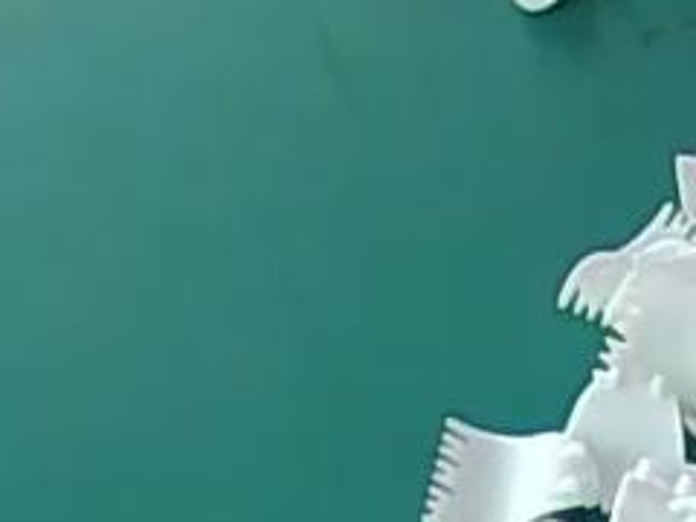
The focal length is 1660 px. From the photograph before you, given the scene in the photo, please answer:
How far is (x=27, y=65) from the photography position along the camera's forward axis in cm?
67.0

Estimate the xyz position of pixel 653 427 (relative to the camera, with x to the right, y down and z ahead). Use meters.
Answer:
(0.088, 0.048, 0.474)

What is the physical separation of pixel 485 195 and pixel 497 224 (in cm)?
1.5

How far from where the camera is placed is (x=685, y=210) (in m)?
0.551

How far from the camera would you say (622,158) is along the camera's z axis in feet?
2.201

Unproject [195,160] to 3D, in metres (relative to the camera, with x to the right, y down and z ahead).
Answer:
(-0.058, -0.039, 0.653)

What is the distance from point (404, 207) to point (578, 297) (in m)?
0.144

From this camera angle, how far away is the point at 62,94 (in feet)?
2.180

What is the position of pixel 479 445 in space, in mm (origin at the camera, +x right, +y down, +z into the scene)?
(38, 53, 485)

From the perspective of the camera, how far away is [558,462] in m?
0.470

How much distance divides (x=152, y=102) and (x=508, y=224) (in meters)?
0.149

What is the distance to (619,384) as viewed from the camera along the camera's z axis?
482mm

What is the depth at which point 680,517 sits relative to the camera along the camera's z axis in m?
0.421

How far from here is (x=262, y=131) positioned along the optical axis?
0.668 metres

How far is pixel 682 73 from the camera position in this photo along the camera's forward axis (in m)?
0.677
